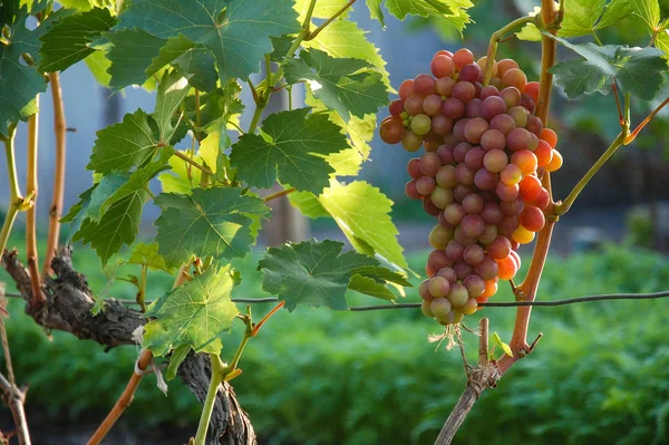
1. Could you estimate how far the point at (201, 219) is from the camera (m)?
0.832 metres
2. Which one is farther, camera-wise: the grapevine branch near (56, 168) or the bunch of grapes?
The grapevine branch
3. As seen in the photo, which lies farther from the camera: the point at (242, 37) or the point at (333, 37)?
The point at (333, 37)
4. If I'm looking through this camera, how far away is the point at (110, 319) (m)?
1.067 metres
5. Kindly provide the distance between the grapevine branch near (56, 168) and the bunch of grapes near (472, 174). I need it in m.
0.498 metres
